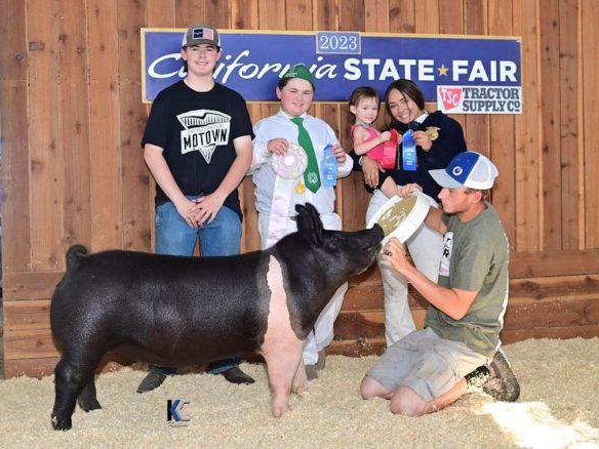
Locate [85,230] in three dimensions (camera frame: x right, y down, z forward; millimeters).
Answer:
(-1347, 36, 4473)

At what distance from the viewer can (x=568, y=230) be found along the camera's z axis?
520 cm

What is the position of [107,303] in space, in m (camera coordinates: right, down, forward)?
(-0.84, 0.35, 3.11)

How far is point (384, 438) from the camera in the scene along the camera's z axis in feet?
9.98

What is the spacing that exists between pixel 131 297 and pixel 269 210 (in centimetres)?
132

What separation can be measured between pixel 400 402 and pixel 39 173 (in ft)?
8.52

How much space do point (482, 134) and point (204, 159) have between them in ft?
6.86

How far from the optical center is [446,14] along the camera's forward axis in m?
4.96

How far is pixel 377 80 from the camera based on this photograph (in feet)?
15.8

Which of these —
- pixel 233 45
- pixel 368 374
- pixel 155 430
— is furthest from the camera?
pixel 233 45

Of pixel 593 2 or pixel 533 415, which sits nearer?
pixel 533 415

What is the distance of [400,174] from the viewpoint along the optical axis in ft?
14.4

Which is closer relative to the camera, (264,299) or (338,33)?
(264,299)

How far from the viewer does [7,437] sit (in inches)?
124

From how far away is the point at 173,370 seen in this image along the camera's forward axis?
4271mm

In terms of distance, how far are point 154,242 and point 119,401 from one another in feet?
3.64

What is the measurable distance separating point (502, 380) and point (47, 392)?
8.29 feet

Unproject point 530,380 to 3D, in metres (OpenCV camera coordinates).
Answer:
(1.31, 0.89, 4.07)

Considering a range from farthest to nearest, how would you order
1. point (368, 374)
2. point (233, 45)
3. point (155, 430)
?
point (233, 45) > point (368, 374) > point (155, 430)

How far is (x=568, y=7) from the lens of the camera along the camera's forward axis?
5173mm

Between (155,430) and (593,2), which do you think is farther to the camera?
(593,2)

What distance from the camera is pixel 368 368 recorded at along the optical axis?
14.8 feet

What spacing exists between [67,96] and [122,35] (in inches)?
20.5
